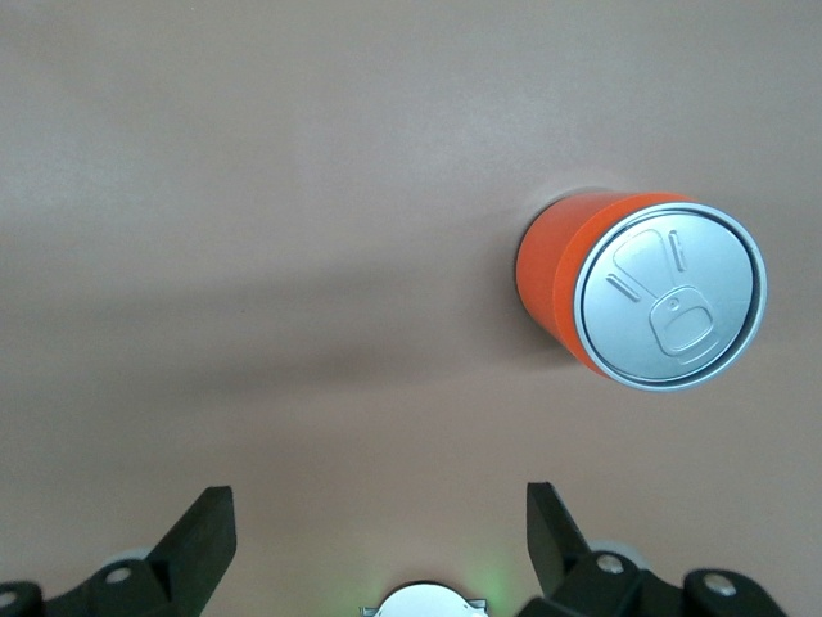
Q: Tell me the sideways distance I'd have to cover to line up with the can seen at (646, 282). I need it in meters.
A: right: 0.209 m
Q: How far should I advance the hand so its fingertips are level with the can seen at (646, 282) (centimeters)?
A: about 26.0 cm
